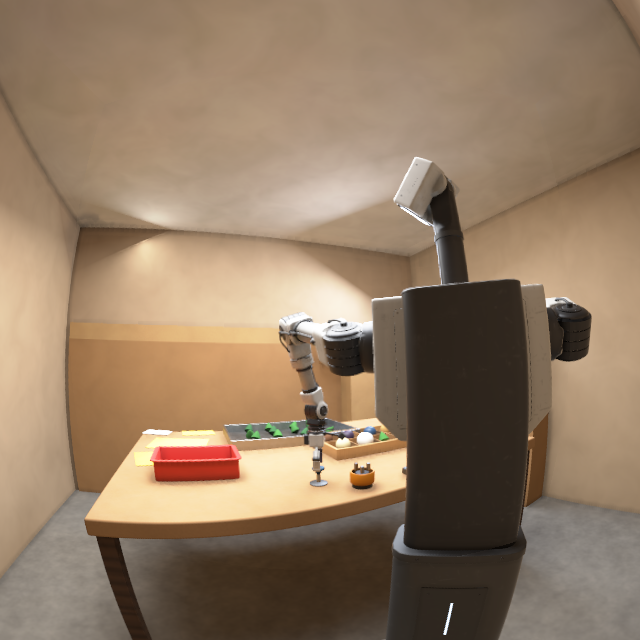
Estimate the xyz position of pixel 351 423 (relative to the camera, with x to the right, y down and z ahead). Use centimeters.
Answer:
(23.8, 78.4, 232.1)

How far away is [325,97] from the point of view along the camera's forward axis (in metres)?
1.357

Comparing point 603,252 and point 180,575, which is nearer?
point 180,575

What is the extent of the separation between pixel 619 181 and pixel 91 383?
4588 millimetres

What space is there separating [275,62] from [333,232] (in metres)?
2.081

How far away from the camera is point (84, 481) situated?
6.954ft

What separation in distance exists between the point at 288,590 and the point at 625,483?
7.647ft

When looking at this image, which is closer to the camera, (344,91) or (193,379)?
(344,91)

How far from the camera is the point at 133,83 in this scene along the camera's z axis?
1.064 m

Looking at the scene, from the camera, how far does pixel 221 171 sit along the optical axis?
197.7cm

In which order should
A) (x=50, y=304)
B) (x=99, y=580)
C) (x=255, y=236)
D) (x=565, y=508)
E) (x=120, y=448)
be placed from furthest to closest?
(x=255, y=236) > (x=120, y=448) > (x=50, y=304) > (x=565, y=508) > (x=99, y=580)

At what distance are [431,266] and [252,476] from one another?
3081 mm

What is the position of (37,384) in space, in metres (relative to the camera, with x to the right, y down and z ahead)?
(-2.109, 0.482, 1.686)

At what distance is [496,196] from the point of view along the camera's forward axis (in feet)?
7.460

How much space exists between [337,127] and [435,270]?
2.270 m

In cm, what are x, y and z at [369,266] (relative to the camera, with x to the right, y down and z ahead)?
(57.3, -62.0, 362.8)

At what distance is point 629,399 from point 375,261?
2973 mm

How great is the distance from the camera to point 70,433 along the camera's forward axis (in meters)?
2.174

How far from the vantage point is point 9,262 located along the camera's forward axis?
127.6 cm

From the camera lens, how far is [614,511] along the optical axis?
4.188 ft

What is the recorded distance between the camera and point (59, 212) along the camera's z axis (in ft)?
6.284

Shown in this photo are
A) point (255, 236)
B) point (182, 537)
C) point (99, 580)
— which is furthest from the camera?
point (255, 236)

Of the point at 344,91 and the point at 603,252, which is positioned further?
the point at 603,252
